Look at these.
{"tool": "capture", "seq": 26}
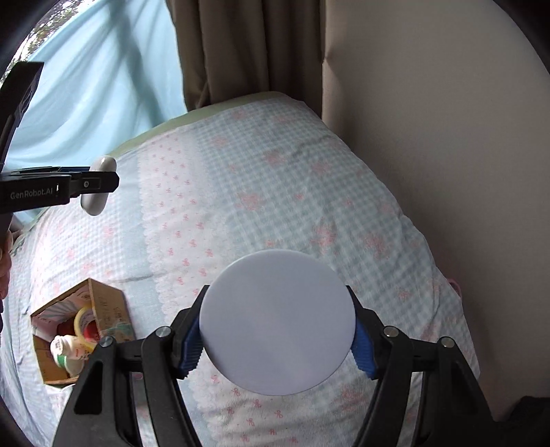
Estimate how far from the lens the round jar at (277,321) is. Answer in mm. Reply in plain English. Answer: Close to 80 millimeters.
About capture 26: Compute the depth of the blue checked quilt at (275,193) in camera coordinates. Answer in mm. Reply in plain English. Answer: It's roughly 409 millimeters from the lens.
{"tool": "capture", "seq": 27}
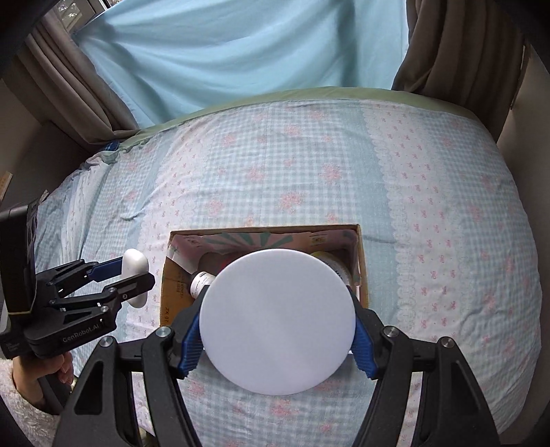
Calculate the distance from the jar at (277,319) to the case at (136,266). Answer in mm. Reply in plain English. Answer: Around 165 millimeters, point to point.
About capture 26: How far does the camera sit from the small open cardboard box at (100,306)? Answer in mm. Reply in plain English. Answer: Looks like 243 millimeters.
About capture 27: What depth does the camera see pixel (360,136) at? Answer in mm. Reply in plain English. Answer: Somewhere near 437 millimeters.
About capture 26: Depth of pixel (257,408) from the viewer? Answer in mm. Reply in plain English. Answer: About 247 millimeters from the camera.
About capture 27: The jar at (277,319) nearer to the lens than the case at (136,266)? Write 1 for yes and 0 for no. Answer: 1
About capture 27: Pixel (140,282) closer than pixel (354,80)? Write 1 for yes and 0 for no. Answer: 1
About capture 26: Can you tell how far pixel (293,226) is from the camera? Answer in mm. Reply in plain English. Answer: It's 377 millimeters away.
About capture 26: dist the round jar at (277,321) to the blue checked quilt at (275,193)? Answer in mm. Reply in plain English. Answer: My estimate is 350 millimeters.
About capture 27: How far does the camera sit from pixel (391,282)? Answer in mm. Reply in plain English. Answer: Estimated at 327 millimeters.
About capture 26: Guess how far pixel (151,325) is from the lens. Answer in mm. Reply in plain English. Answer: 312 millimeters.
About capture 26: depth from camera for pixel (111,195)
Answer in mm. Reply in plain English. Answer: It's roughly 435 millimeters from the lens.
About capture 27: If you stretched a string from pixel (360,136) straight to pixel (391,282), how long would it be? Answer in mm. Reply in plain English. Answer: Looks like 338 millimeters.
